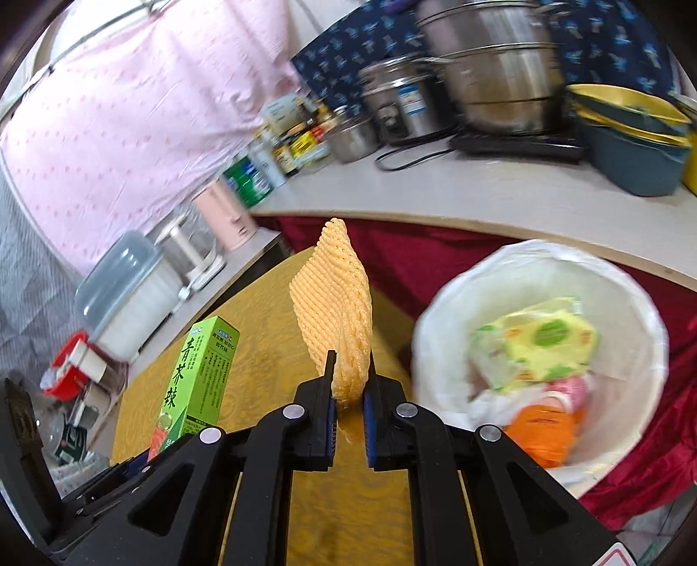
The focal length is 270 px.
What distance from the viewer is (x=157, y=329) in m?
0.734

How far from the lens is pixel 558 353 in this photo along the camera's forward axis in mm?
238

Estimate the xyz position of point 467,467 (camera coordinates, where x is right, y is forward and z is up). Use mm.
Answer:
(34, 61, -51)

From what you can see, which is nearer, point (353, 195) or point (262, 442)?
point (262, 442)

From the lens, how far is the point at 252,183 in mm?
907

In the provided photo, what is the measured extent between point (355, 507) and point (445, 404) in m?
0.119

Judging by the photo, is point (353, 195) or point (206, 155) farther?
point (206, 155)

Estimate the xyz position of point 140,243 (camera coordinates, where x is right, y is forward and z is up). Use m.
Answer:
(-0.685, 0.671, 0.159)

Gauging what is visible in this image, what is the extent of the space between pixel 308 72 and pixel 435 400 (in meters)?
1.319

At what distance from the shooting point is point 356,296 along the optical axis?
11.4 cm

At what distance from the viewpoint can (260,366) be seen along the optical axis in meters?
0.356

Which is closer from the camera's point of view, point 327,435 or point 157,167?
point 327,435

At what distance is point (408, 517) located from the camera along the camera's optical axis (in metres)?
0.154

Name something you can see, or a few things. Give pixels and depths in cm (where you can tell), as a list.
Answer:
- bin [440,305]: 25.6 cm
- orange foam net sleeve [336,305]

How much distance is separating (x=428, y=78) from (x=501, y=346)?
0.649 meters

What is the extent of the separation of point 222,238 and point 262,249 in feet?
0.696

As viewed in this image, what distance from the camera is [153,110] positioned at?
2.036 ft

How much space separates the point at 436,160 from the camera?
51.5 centimetres
